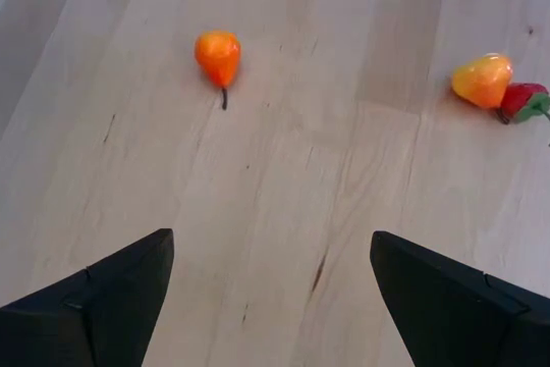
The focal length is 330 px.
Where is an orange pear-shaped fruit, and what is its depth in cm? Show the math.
Pixel: (218, 49)
Endpoints: (208, 74), (240, 56)
Size in the image = sqrt((240 - 208)^2 + (74 - 56)^2) = 37 px
True size ≈ 2.5 cm
Depth = focal length * true size / size in the image = 330 * 2.5 / 37 = 22.3 cm
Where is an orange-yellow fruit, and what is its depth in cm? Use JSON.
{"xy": [483, 77], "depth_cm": 20.4}
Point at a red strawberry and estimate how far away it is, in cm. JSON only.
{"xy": [528, 101], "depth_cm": 20.8}
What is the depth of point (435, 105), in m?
0.228
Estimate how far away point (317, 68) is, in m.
0.238
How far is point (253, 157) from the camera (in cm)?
22.4
